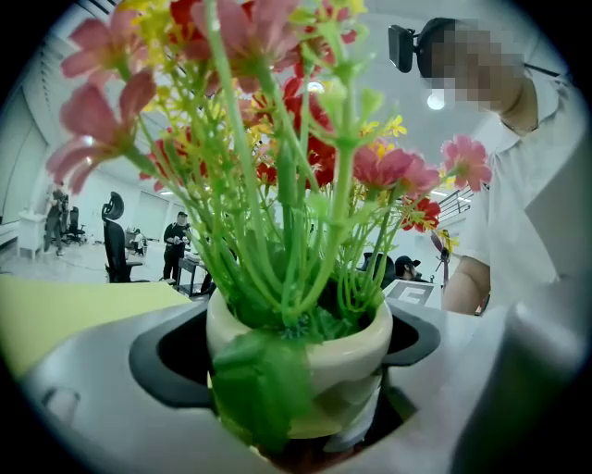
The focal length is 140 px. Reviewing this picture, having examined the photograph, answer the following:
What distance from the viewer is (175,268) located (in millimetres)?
2326

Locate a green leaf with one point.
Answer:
(259, 384)

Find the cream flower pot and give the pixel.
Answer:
(361, 347)
